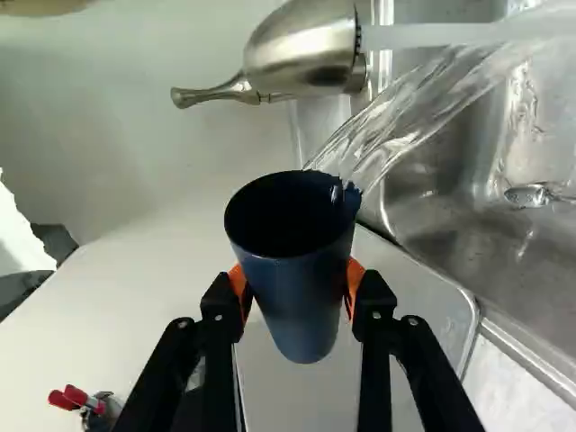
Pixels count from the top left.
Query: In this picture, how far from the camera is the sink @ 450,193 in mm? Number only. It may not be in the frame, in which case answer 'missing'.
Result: 390
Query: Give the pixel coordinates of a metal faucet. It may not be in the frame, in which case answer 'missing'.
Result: 302,49
